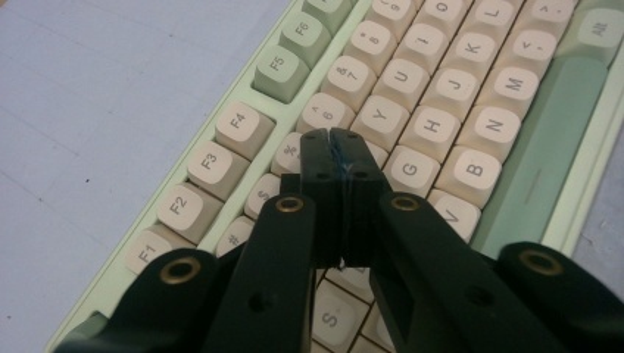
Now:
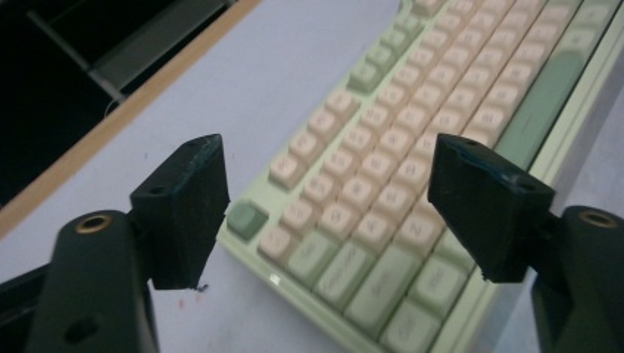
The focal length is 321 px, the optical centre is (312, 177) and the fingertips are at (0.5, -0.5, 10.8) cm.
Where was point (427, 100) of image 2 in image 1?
[380, 127]
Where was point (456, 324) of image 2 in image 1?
out of view
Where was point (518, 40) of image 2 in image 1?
[512, 19]
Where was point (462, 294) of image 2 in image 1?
out of view
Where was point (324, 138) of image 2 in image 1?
[217, 194]
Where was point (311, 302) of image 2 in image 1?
out of view
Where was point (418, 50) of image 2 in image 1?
[366, 26]
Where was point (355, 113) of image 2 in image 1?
[265, 145]
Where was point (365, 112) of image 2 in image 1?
[282, 147]
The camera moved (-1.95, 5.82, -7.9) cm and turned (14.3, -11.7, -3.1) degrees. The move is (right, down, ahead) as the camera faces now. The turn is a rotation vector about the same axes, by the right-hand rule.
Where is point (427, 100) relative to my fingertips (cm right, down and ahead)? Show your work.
In image 1: (380, 127)
Lens distortion: small
Without the rotation = (380, 127) rotated by (-14.3, 11.7, 3.1) degrees = (453, 213)
Disparity in y = 213 − 100 = 113 px
Pixels from centre = 213 − 177 = 36 px
Depth = (focal length × move down − pixels from centre × move ahead) ÷ disparity = (321 × 5.82 − 36 × (-7.9)) ÷ 113 = (1868.22 − (-284.4)) ÷ 113 = 2152.62 ÷ 113 = 19.0 cm
Right of the camera = (x − centre x) × depth ÷ focal length = (427 − 312) × 19.0 ÷ 321 = 6.8 cm
Down from the camera = (y − centre y) × depth ÷ focal length = (100 − 177) × 19.0 ÷ 321 = -4.6 cm
From the fingertips = (right, down, depth) − fingertips = (6.8, -4.6, 19.0) − (0.5, -0.5, 10.8) = (6.3, -4.1, 8.2) cm
Between the fingers? no
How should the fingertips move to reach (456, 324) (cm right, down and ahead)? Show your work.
In image 1: out of view, so can't triangulate
Estimated depth ≈ 13.0 cm
Right of the camera = (x − centre x) × depth ÷ focal length = (456 − 312) × 13.0 ÷ 321 = 5.8 cm
Down from the camera = (y − centre y) × depth ÷ focal length = (324 − 177) × 13.0 ÷ 321 = 6.0 cm
From the fingertips = (right, down, depth) − fingertips = (5.8, 6.0, 13.0) − (0.5, -0.5, 10.8) = (5.3, 6.5, 2.2) cm
Between the fingers? no
